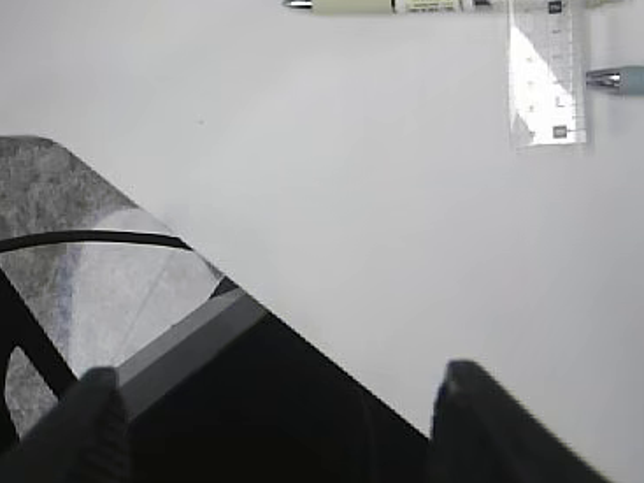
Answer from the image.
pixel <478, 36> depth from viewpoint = 37.2 centimetres
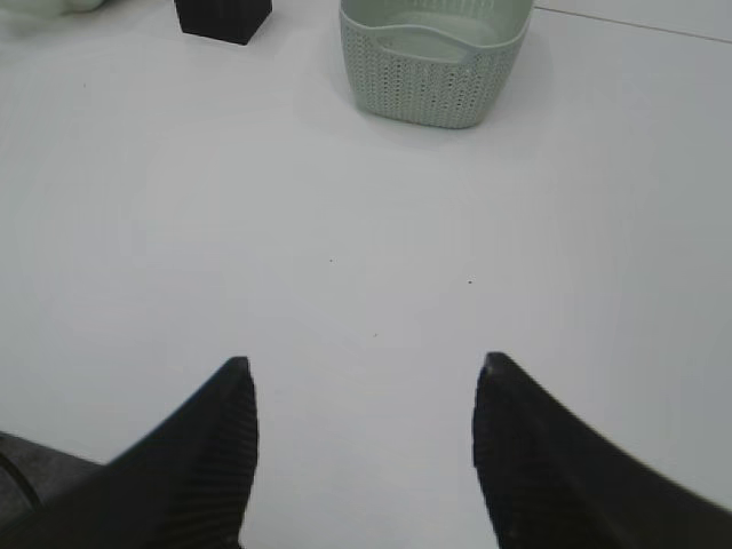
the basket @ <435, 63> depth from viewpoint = 43.1 centimetres
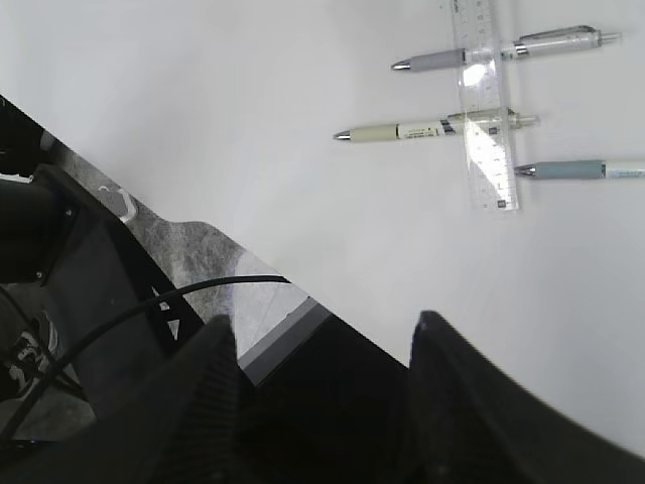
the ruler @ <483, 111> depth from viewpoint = 34.4 centimetres
